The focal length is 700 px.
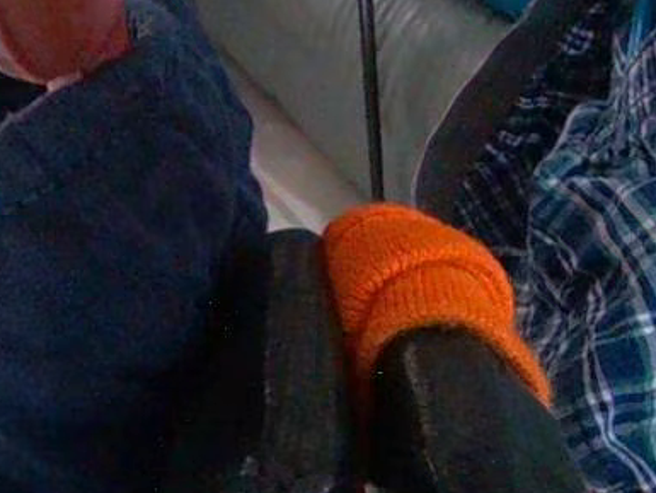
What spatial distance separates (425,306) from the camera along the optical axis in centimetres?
6.9

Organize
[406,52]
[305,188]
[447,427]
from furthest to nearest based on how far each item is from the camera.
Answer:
[305,188]
[406,52]
[447,427]

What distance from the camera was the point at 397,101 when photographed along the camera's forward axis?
32.27 inches

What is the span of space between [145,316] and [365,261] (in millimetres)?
23

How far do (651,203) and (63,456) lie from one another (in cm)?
21.0

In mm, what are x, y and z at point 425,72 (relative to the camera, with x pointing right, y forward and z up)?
(109, 777, 196)

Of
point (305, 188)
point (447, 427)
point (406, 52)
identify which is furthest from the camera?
point (305, 188)

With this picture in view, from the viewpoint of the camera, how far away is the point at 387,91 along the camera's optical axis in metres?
0.827

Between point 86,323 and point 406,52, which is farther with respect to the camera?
point 406,52

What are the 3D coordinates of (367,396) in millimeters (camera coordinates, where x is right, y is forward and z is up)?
(4, 67, -14)

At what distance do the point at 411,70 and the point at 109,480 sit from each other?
75.7cm

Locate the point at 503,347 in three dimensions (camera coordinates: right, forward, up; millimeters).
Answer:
(17, 68, -9)

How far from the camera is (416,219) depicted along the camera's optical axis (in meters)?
0.082

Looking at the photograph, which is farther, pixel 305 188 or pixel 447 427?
pixel 305 188

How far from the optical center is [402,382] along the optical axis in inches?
2.47

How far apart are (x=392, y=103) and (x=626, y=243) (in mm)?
620

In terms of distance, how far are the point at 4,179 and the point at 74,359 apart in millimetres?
19

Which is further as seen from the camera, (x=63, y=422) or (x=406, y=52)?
(x=406, y=52)

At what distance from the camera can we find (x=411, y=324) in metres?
0.067

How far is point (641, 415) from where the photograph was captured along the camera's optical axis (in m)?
0.216

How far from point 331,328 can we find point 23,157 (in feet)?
0.114

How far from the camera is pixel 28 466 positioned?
7.2 cm

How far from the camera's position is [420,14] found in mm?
767
